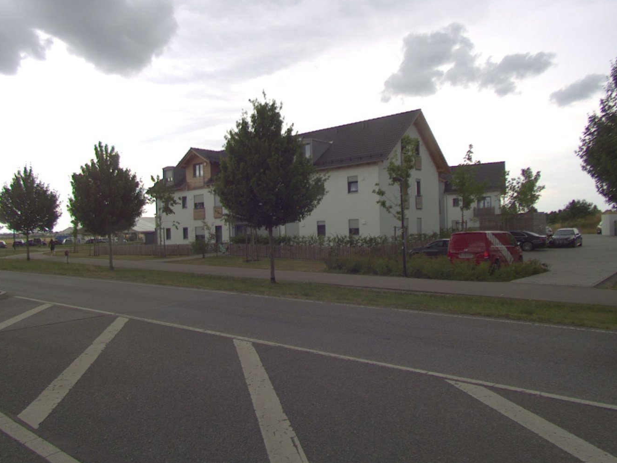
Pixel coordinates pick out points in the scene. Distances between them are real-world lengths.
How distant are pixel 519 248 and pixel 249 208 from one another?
1403cm

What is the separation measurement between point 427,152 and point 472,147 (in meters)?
5.81

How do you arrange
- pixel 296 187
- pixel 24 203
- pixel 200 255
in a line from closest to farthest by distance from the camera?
pixel 296 187, pixel 24 203, pixel 200 255

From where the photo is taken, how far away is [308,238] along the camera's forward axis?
34380 millimetres

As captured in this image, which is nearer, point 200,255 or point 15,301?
point 15,301

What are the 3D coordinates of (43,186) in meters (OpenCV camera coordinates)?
(-19.77, -3.29, 32.61)

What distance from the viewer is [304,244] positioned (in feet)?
98.1

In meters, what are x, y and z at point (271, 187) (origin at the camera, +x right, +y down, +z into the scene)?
(-1.32, -1.50, 16.19)

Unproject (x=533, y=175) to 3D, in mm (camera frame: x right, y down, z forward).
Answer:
(21479, -5258, 47319)

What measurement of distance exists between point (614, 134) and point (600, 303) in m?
4.47

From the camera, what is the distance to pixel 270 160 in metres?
16.1

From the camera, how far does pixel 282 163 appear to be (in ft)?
59.6

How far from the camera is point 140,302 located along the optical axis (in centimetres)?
1073

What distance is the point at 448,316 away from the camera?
8808 mm

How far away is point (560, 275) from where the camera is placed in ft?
67.0

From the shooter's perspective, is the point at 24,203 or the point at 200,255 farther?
the point at 200,255

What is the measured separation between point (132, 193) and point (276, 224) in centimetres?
1156

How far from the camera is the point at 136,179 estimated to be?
2592 cm

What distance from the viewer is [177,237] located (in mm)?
43736

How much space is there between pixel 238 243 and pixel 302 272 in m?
11.0

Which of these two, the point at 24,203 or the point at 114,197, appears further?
the point at 24,203

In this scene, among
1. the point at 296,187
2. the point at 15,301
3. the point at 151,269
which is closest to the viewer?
the point at 15,301

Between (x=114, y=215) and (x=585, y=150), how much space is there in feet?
68.5
